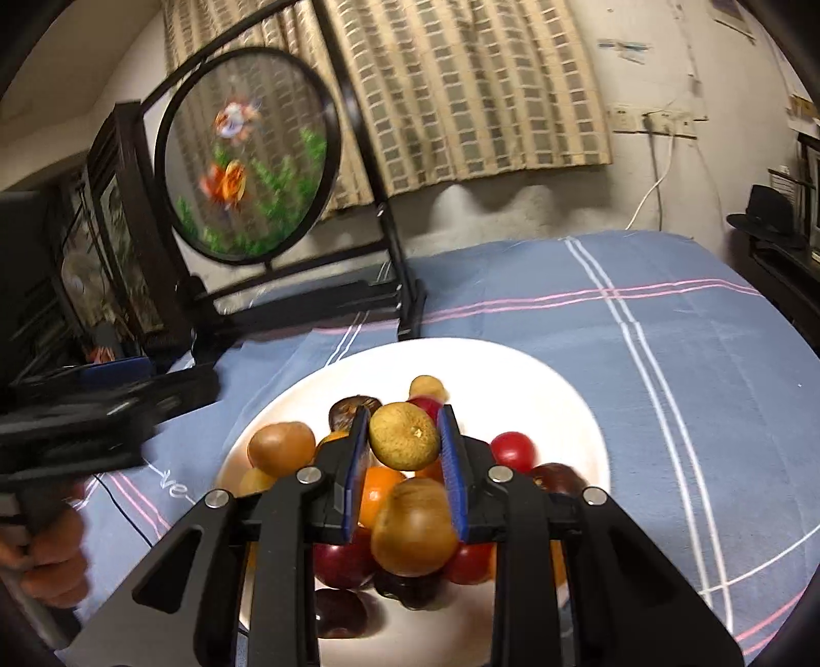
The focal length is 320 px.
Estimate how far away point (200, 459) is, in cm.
24.8
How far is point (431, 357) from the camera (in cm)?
25.9
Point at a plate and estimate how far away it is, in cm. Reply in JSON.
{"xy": [512, 370], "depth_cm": 21.6}
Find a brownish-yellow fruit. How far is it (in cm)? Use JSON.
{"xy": [403, 435], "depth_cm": 10.2}
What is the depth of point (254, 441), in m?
0.165
